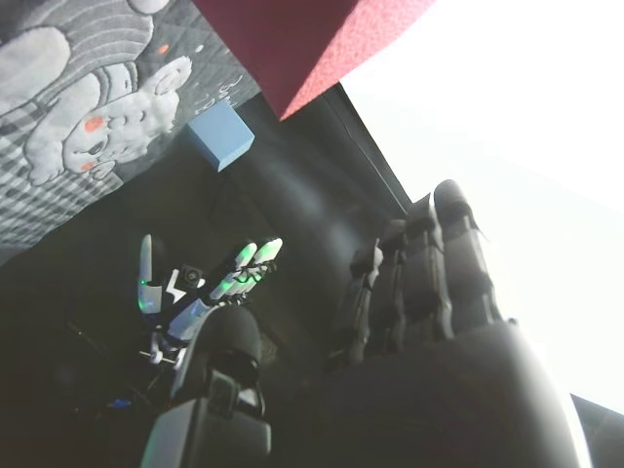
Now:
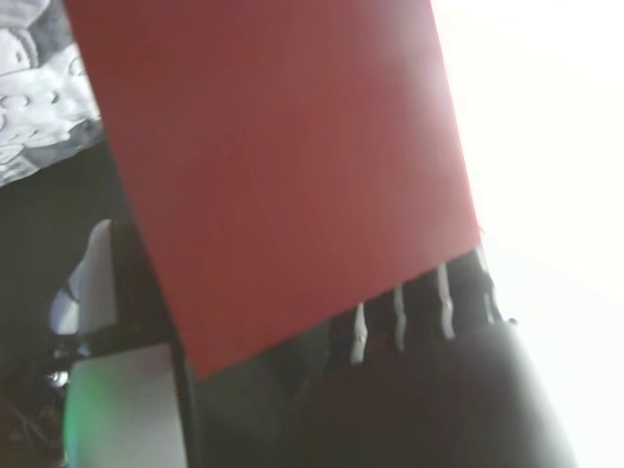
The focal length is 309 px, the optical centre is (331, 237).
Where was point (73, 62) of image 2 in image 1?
[158, 84]
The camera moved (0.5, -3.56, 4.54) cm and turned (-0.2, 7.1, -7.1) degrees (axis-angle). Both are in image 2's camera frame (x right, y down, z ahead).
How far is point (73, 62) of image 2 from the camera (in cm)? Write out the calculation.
Same point in image 1: (158, 84)
Lens distortion: too large to triangulate
Depth ≈ 17.6 cm
